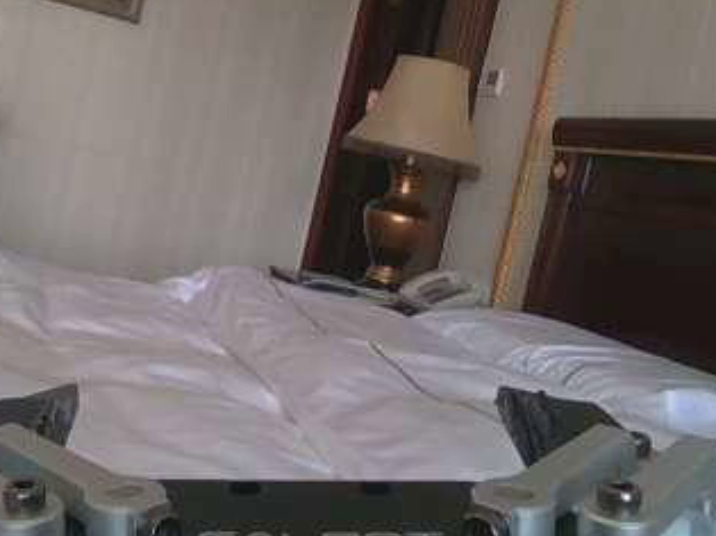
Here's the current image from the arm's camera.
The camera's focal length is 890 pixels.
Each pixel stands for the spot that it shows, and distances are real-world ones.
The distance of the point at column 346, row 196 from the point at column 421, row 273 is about 1.15m.
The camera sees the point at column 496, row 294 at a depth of 2.71m.
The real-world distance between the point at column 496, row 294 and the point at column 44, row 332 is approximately 1.72m.
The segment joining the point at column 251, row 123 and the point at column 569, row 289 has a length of 2.03m.
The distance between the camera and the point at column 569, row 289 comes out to 2.35m.
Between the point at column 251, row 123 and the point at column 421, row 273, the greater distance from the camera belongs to the point at column 251, row 123.
